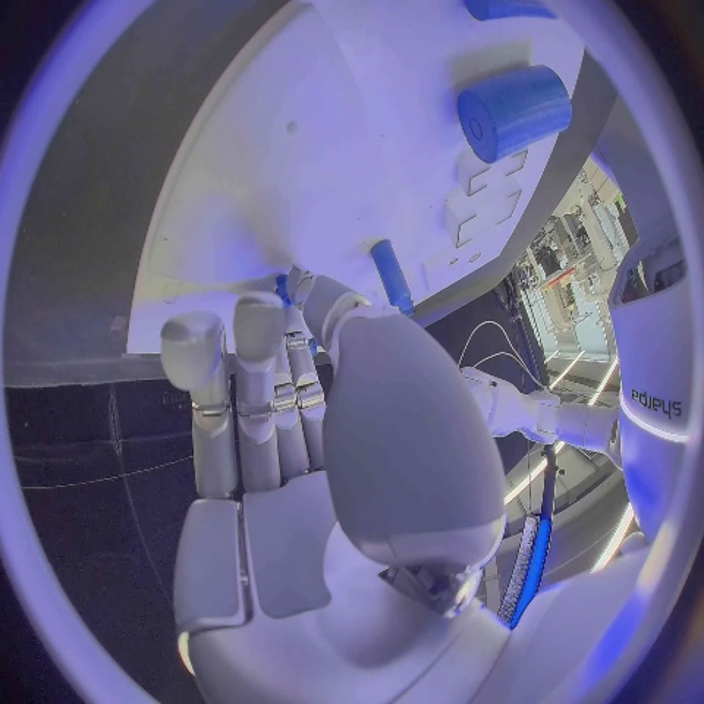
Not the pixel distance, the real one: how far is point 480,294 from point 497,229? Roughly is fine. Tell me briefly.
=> Best guess: 19 in.
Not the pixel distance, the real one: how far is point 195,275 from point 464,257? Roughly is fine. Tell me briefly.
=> Best guess: 12 in.
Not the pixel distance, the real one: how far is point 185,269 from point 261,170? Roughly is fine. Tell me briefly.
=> Best guess: 3 in.
